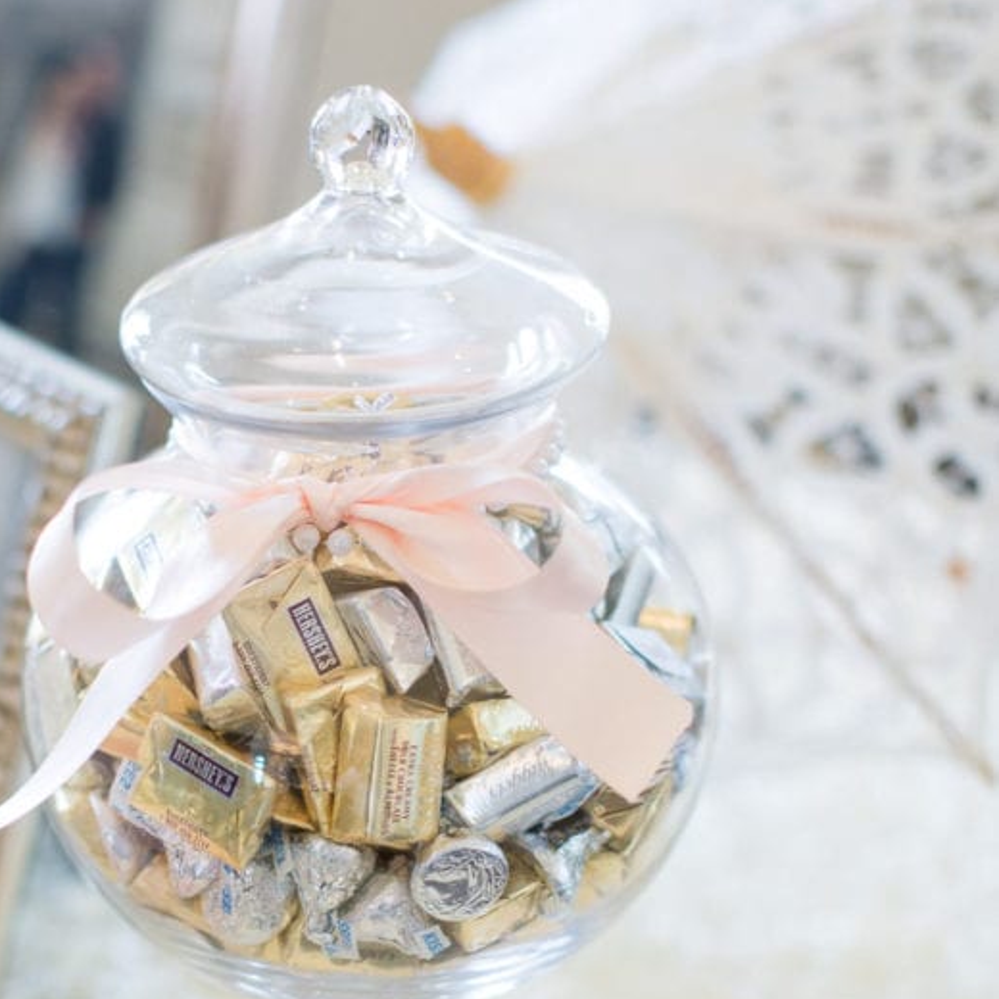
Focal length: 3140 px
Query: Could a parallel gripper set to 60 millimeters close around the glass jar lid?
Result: No.
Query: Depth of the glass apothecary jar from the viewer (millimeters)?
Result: Judging by eye, the glass apothecary jar is 649 millimeters from the camera.
